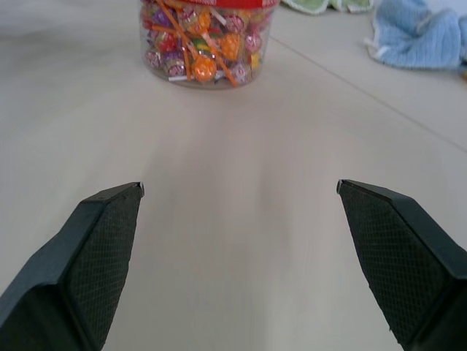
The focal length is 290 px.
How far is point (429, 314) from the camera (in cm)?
6.0
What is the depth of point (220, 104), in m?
0.251
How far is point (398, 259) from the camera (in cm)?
6.9
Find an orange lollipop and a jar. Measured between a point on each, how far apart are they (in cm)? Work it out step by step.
Orange lollipop: at (205, 69), depth: about 25.8 cm
Jar: at (206, 44), depth: about 24.5 cm
Difference in the image plane: about 1.7 cm
Depth difference = 25.8 - 24.5 = 1.3 cm
Total distance = sqrt(difference in the image plane^2 + depth difference^2) = sqrt(1.7^2 + 1.3^2) = 2.1 cm
